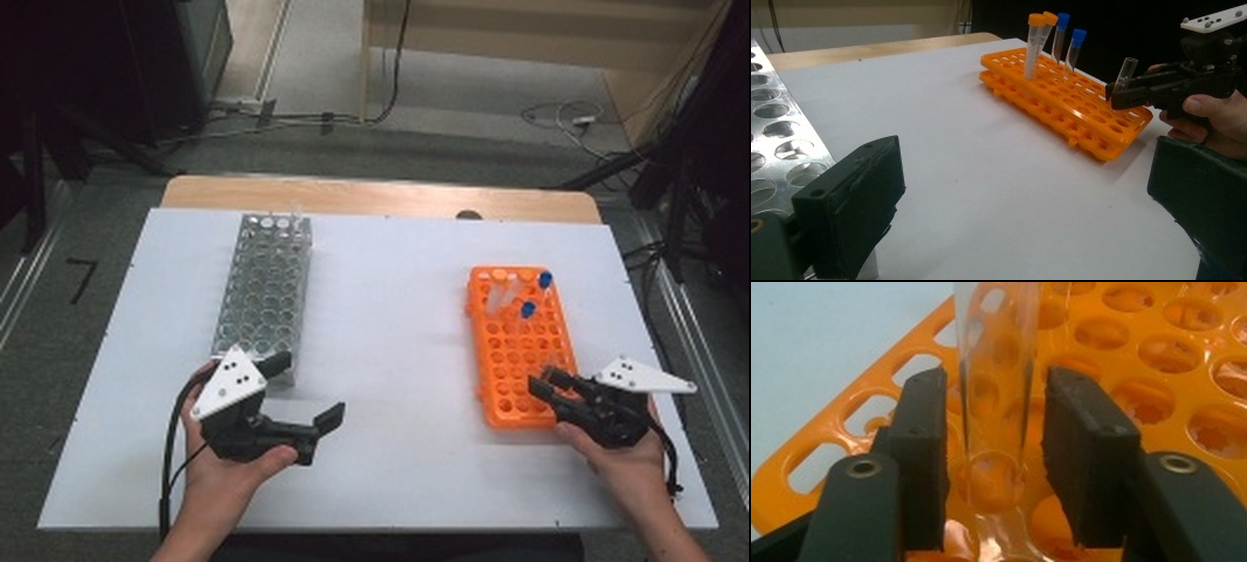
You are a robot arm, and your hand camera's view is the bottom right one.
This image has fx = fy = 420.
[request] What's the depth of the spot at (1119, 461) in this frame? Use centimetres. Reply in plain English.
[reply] Looks like 7.6 centimetres.
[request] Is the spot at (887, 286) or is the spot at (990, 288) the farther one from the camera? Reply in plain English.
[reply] The spot at (887, 286) is deeper.
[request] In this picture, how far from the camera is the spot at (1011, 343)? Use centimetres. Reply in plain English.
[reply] The camera is 6.8 centimetres from the spot at (1011, 343).
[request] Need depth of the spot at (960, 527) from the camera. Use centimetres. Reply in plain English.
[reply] Estimated at 10.3 centimetres.
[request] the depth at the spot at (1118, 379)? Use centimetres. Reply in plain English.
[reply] Depth: 12.9 centimetres.
